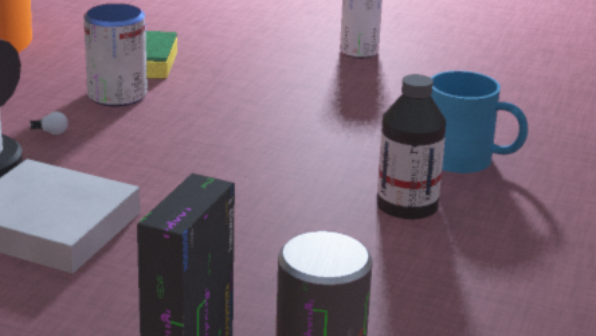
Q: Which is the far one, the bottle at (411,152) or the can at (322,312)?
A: bottle
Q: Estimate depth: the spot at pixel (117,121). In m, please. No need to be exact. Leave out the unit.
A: 1.4
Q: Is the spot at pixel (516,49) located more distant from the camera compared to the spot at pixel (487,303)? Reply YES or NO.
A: YES
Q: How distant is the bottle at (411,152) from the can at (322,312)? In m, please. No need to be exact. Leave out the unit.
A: 0.3
